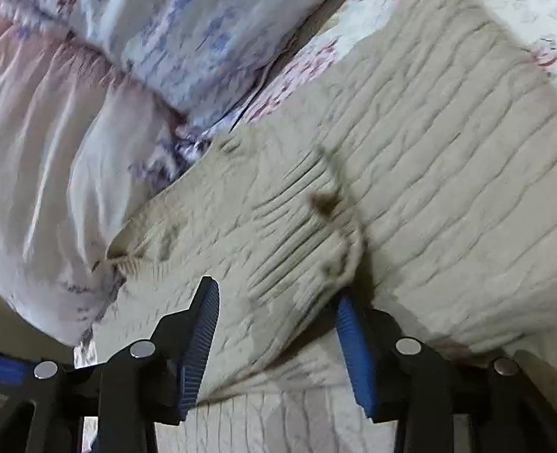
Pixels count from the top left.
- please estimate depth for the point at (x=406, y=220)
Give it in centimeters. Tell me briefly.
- Looks like 11.3 cm.
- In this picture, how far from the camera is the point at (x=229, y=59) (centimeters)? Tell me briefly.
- Depth: 22.4 cm.
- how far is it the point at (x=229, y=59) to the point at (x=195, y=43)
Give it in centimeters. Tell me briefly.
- ~2.9 cm
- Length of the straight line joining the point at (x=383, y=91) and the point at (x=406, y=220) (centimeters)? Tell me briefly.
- The distance is about 5.6 cm.
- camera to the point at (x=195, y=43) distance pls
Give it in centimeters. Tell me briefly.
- About 21.3 cm.
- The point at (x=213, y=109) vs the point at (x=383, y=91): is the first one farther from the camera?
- yes
